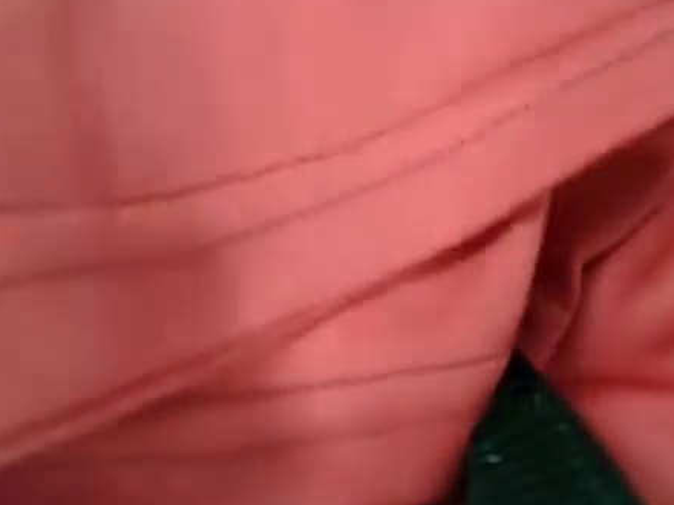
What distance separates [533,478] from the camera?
0.09 m

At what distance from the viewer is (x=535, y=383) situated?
0.11 m

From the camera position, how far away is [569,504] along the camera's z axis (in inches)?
3.31

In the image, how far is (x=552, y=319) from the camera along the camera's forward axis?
0.12 meters

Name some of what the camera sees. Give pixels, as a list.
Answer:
- red shirt [279, 188]
